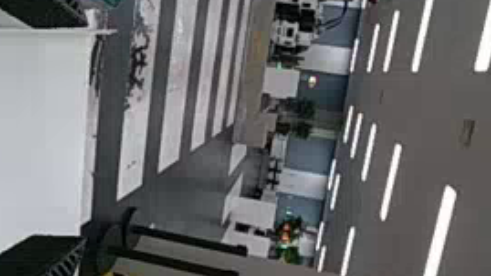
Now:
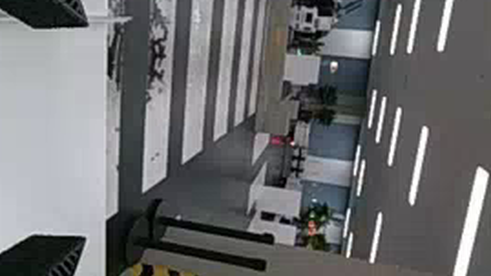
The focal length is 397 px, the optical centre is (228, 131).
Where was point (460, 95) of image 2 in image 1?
[432, 116]
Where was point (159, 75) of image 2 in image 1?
[139, 83]
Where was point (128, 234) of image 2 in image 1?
[101, 242]
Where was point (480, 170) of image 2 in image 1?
[449, 189]
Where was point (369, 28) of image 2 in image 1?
[348, 45]
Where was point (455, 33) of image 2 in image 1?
[429, 56]
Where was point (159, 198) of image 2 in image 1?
[134, 206]
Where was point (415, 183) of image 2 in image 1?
[386, 199]
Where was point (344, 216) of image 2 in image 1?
[317, 229]
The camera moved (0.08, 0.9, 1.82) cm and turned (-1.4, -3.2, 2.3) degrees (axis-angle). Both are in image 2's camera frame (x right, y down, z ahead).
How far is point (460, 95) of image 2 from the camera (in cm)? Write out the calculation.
Same point in image 1: (432, 116)
Lens distortion: small
With the camera's turn undone = (432, 116) rotated by (1.4, 3.2, -2.3) degrees = (460, 97)
Disparity in y = 97 - 95 = 2 px, too small to triangulate
Depth by eye: about 475.9 cm
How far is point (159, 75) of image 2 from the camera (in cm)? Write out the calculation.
Same point in image 1: (139, 83)
Lens distortion: small
With the camera's turn undone = (139, 83) rotated by (1.4, 3.2, -2.3) degrees = (160, 77)
Disparity in y = 77 - 75 = 2 px, too small to triangulate
Depth by eye: about 269.0 cm
